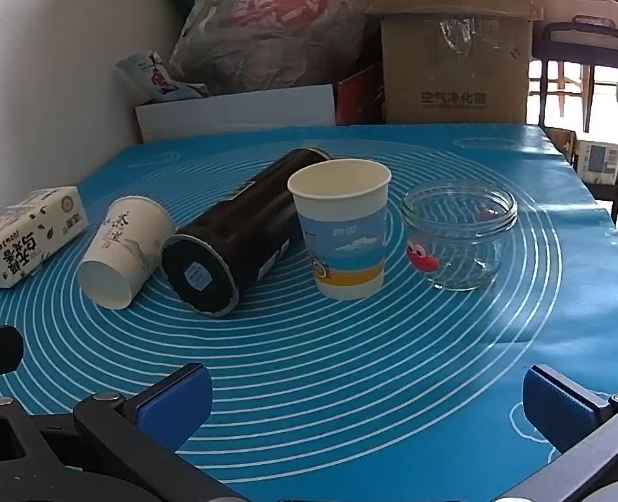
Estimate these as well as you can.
- nearer of pixel column 181, row 283 and pixel column 193, row 377: Pixel column 193, row 377.
- 3D dist pixel column 474, row 62 to pixel column 389, row 413: 62.7 cm.
- farther from lens, pixel column 474, row 62 or pixel column 347, row 452: Pixel column 474, row 62.
- viewer distance to pixel column 583, row 223: 39.5 cm.
- pixel column 389, row 413 depth estimate: 24.9 cm.
- pixel column 583, row 223 to pixel column 347, row 452 straight line: 31.1 cm.
- depth at pixel column 251, row 249: 34.3 cm.
